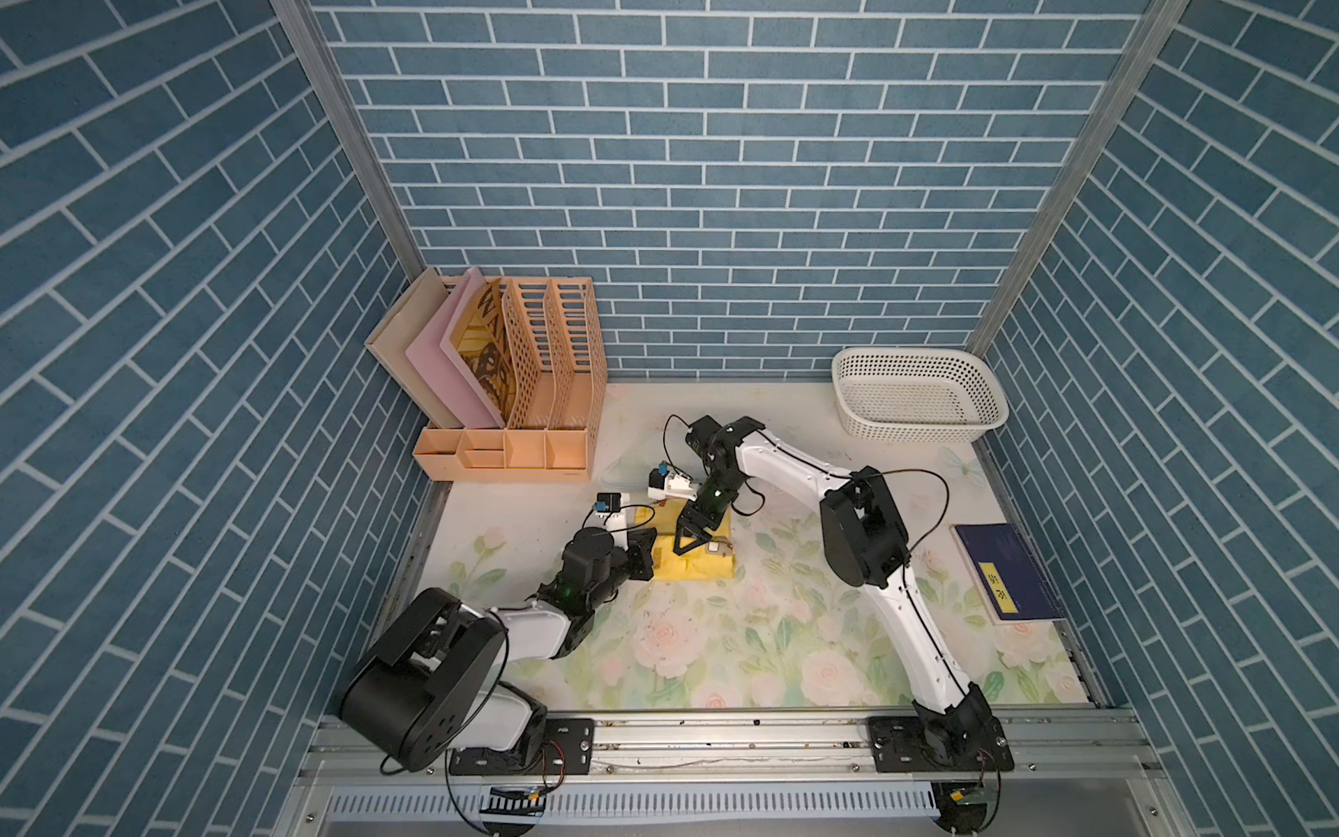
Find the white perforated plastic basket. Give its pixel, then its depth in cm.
(884, 397), 120.0 cm
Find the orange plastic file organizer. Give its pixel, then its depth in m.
(555, 428), 1.088 m
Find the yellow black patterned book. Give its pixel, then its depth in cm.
(482, 337), 100.6 cm
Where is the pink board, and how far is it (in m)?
(437, 354), 0.872 m
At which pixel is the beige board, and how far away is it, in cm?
(390, 342), 88.3 cm
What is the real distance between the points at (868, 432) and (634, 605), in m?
0.59
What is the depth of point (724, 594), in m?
0.91
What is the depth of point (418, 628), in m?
0.47
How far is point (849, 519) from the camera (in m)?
0.62
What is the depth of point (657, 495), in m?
0.90
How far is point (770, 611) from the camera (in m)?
0.89
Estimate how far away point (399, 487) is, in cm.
98.3
